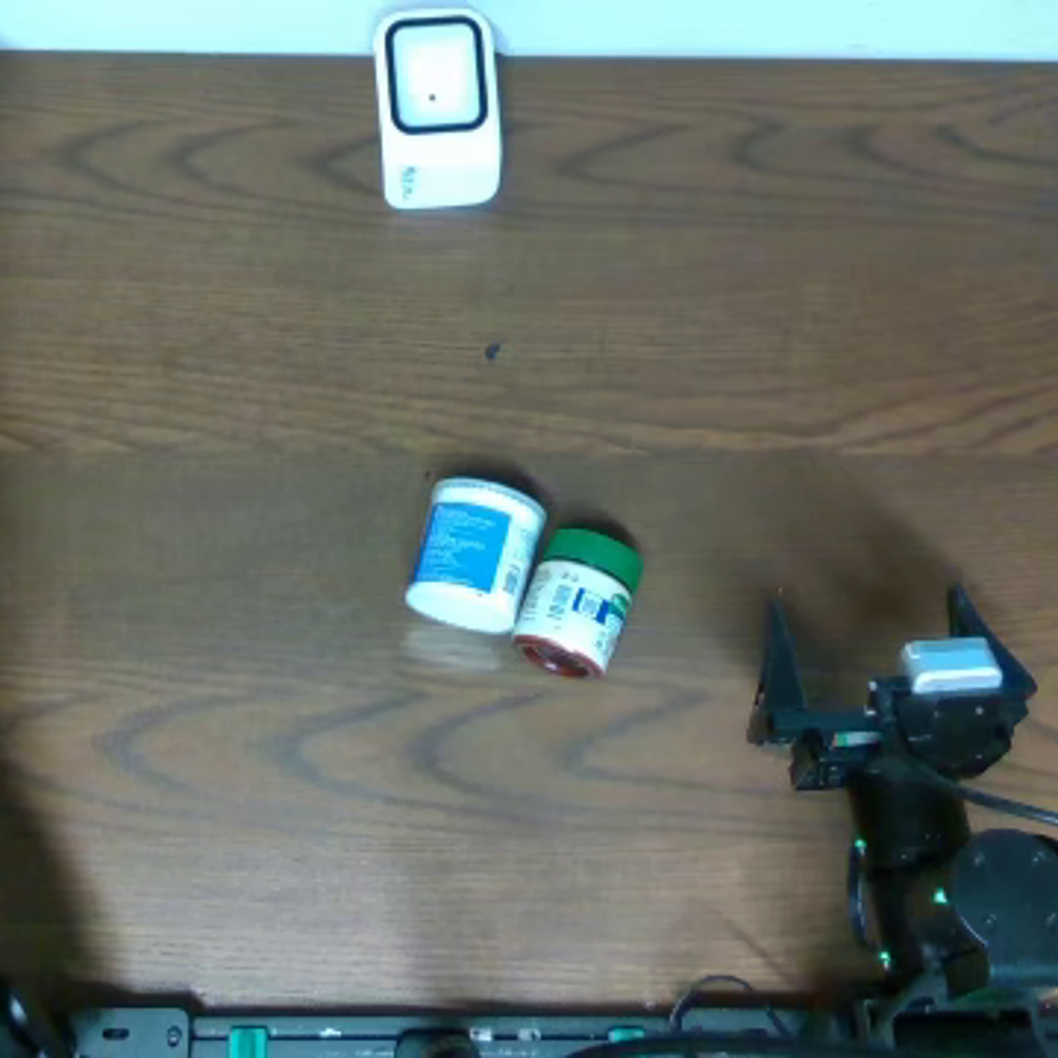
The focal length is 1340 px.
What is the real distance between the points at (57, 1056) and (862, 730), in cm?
46.2
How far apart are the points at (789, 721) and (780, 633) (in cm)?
5.9
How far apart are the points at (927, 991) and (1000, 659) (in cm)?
18.3
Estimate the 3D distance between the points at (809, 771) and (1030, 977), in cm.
15.9
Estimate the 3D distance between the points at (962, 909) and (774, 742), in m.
0.158
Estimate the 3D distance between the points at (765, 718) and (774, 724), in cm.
0.7
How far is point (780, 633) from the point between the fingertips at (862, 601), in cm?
5.9
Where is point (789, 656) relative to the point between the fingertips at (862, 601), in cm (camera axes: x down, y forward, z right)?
2.9, -3.3, -5.2
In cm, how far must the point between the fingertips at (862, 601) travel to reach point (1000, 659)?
8.0
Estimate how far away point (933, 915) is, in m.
0.619
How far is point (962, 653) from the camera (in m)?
0.754
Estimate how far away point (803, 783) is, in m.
0.738
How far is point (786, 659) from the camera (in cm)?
72.9
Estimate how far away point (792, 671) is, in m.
0.722
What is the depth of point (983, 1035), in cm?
63.9
